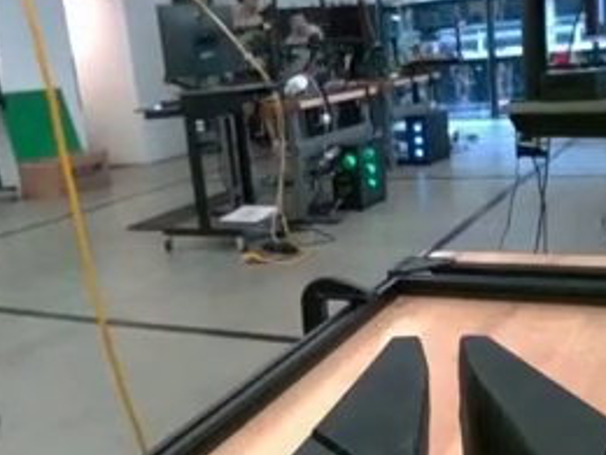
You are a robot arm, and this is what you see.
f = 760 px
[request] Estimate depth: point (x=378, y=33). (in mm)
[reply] 5576 millimeters.
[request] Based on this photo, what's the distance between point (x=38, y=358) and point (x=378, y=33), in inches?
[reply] 137.2 inches.
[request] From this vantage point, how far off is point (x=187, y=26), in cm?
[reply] 452.2 centimeters.
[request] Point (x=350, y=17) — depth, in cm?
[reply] 545.6 centimeters.
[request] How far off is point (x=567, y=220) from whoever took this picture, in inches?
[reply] 150.4 inches.
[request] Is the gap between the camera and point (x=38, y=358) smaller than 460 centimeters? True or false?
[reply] True.
